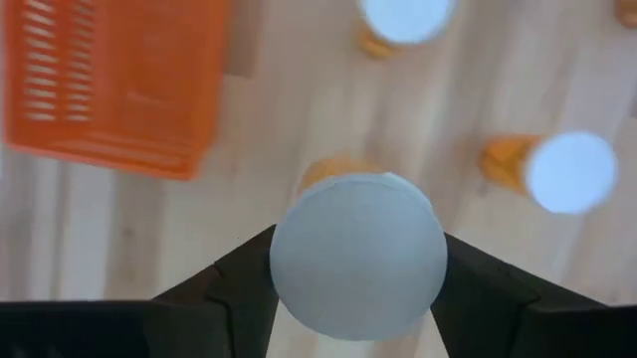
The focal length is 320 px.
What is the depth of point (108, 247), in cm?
25.1
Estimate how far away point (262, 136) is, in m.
0.234
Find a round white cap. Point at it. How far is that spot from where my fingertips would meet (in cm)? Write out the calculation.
Where the fingertips would meet: pixel (349, 236), depth: about 10.9 cm
Round white cap: pixel (405, 21), depth: about 15.7 cm
Ahead = object depth - fingertip depth = 15.7 - 10.9 = 4.8 cm
Right of the fingertips: about 3.2 cm
Down from the fingertips: about -9.7 cm
Distance = sqrt(ahead^2 + right^2 + down^2) = sqrt(4.8^2 + 3.2^2 + (-9.7)^2) = 11.3 cm
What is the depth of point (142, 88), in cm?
22.9
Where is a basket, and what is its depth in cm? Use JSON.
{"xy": [113, 61], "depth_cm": 22.6}
